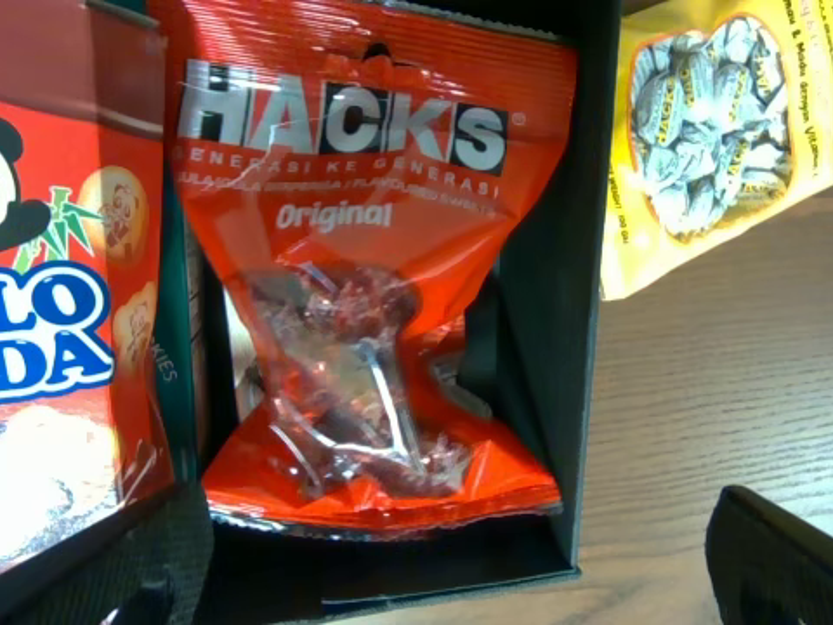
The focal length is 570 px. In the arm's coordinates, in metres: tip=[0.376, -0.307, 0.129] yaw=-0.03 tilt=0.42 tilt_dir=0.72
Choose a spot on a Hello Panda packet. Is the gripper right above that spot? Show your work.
Hello Panda packet: at (32, 441)
Where the gripper would land: (375, 388)
Error right in the picture: about -0.077 m
Error up in the picture: about 0.003 m
Picture right, in the arm's axes = (cos(yaw), sin(yaw)) = (cos(-0.03), sin(-0.03)) = (1.000, -0.030)
Picture up, in the arm's axes = (-sin(yaw), cos(yaw)) = (0.030, 1.000)
Move = error right * picture right + error up * picture up = -0.077 * (1.000, -0.030) + 0.003 * (0.030, 1.000) = (-0.077, 0.005) m
Target = tip + move = (0.376, -0.307) + (-0.077, 0.005) = (0.299, -0.302) m
Distance to move = sqrt((-0.077)^2 + 0.005^2) = 0.077 m
Lined up (within 0.02 m)? 0.077 >= 0.02, so no
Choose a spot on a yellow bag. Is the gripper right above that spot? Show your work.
Yellow bag: at (754, 105)
Where the gripper would land: (375, 388)
Error right in the picture: about 0.162 m
Error up in the picture: about 0.094 m
Picture right, in the arm's axes = (cos(yaw), sin(yaw)) = (cos(-0.03), sin(-0.03)) = (1.000, -0.030)
Picture up, in the arm's axes = (-sin(yaw), cos(yaw)) = (0.030, 1.000)
Move = error right * picture right + error up * picture up = 0.162 * (1.000, -0.030) + 0.094 * (0.030, 1.000) = (0.165, 0.089) m
Target = tip + move = (0.376, -0.307) + (0.165, 0.089) = (0.541, -0.218) m
Distance to move = sqrt(0.165^2 + 0.089^2) = 0.187 m
Lined up (within 0.02 m)? 0.187 >= 0.02, so no
